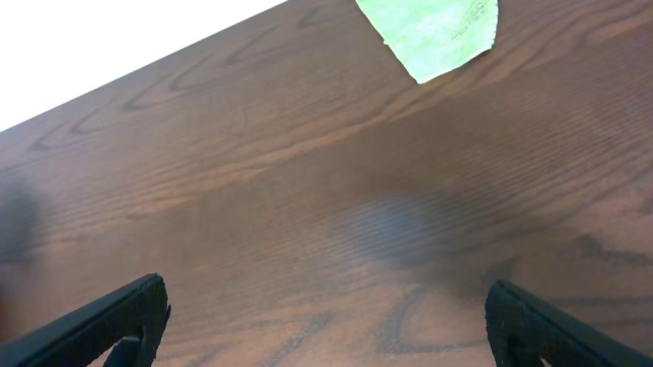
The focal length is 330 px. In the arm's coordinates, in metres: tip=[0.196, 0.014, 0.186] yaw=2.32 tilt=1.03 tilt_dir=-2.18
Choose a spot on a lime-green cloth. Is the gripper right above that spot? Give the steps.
Lime-green cloth: at (436, 32)
Spot straight below the gripper: (408, 359)
Error right in the image ≈ 0.081 m
Error up in the image ≈ 0.359 m
Image right, in the arm's axes = (cos(yaw), sin(yaw)) = (cos(2.32), sin(2.32)) = (-0.681, 0.732)
Image up, in the arm's axes = (-sin(yaw), cos(yaw)) = (-0.732, -0.681)
Move = error right · image right + error up · image up = 0.081 · (-0.681, 0.732) + 0.359 · (-0.732, -0.681) = (-0.318, -0.185) m
Target = tip + move = (0.196, 0.014) + (-0.318, -0.185) = (-0.122, -0.171) m
Length of the move = √((-0.318)² + (-0.185)²) = 0.368 m
Lined up (within 0.02 m)? 0.368 ≥ 0.02, so no
